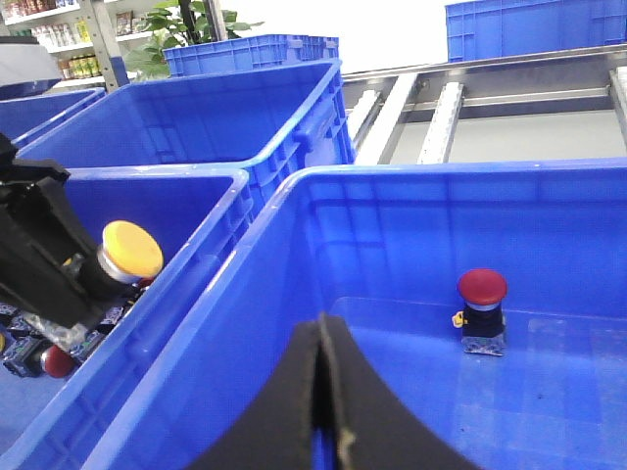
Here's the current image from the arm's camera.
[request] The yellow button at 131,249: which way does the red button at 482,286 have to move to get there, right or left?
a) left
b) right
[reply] a
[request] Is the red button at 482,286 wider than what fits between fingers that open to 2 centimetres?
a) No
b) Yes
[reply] b
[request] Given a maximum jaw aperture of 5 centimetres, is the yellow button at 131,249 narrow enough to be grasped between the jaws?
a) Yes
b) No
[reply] a
